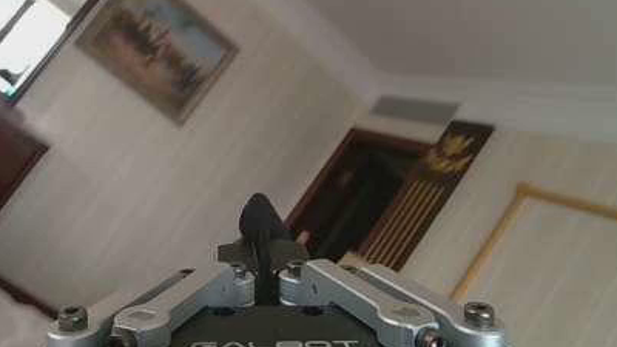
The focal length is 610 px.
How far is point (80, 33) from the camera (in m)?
3.37
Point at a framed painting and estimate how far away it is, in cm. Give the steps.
Location: (147, 36)
Endpoints: (107, 3), (211, 85)
Apparent size = sqrt((211 - 107)^2 + (85 - 3)^2) = 132 px
Physical size ≈ 77.0 cm
Distance from the camera = focal length * physical size / apparent size = 610 * 77.0 / 132 = 355.8 cm
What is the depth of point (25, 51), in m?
3.26
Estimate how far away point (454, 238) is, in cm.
270.8
